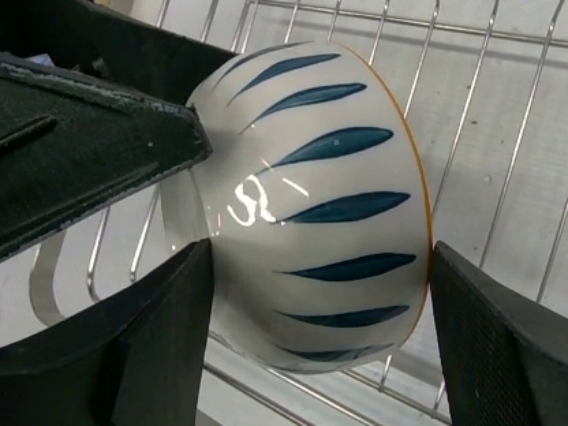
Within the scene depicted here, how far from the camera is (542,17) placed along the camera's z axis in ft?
0.90

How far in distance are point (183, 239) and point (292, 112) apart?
50mm

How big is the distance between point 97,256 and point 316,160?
1.129 ft

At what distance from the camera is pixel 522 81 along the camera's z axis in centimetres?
27.9

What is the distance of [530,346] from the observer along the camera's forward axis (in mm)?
80

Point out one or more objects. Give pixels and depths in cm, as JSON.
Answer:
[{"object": "bowl", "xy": [320, 202], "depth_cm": 13.5}]

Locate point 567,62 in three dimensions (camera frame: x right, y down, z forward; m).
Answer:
(0.149, -0.079, 0.267)

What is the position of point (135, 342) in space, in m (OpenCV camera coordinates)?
(-0.023, 0.020, 0.086)

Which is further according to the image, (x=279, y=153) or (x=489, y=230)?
(x=489, y=230)

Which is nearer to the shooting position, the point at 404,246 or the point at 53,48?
the point at 404,246

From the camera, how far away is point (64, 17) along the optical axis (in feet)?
0.71

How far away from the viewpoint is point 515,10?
0.928ft

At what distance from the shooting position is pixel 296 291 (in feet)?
0.46

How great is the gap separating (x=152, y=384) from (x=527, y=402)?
0.06 metres

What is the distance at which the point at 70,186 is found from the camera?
133 mm

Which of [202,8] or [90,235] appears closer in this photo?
[202,8]

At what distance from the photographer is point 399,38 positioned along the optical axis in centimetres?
31.9

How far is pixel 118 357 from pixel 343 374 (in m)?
0.26
